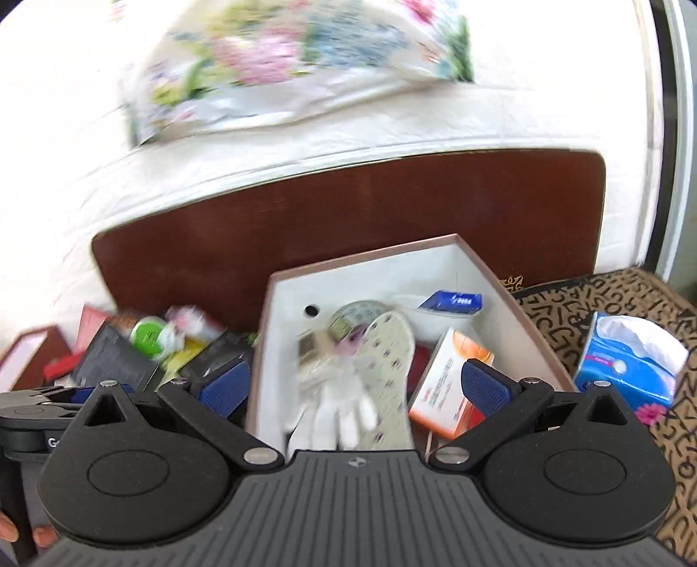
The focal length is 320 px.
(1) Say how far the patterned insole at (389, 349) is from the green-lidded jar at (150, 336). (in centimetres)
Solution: My estimate is 32 cm.
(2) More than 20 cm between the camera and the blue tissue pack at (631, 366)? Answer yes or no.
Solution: yes
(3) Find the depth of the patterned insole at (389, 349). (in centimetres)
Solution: 35 cm, roughly.
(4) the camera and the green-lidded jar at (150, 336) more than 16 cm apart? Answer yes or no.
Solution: yes
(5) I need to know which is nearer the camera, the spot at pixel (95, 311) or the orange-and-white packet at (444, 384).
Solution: Pretty sure it's the orange-and-white packet at (444, 384).
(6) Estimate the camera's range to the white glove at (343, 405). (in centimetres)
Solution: 31 cm, roughly.
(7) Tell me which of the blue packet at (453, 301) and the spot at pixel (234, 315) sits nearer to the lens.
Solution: Going with the blue packet at (453, 301).
